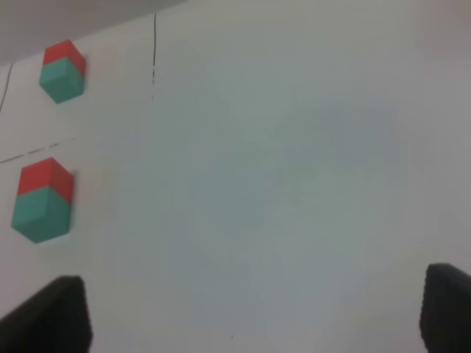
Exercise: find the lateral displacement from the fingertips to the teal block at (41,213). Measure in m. Probably 0.194 m to the left.
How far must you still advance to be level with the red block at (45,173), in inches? I'd say 13.6 in.
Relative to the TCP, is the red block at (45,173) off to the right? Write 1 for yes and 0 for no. 0
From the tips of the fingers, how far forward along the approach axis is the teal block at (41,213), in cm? 29.9 cm more.
